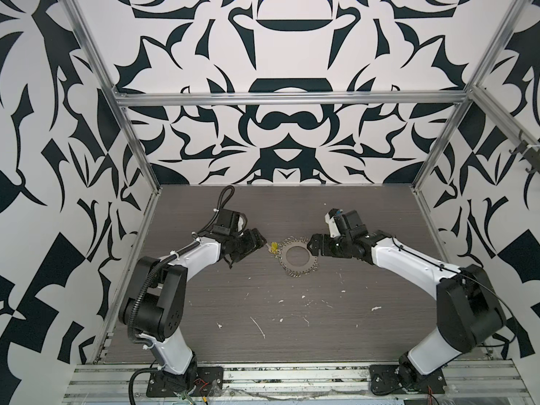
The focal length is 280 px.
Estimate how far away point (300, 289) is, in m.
0.930
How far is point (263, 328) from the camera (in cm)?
84.8
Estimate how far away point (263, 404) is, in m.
0.722
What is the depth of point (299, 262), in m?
0.986
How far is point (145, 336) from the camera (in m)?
0.520
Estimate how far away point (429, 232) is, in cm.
112.3
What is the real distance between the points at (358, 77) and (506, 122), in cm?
44.3
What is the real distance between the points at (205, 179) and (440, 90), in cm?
96.6
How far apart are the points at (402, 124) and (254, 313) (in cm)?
87.6
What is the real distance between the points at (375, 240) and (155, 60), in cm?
84.2
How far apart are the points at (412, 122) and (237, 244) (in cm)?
79.7
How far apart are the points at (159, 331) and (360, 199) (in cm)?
101.7
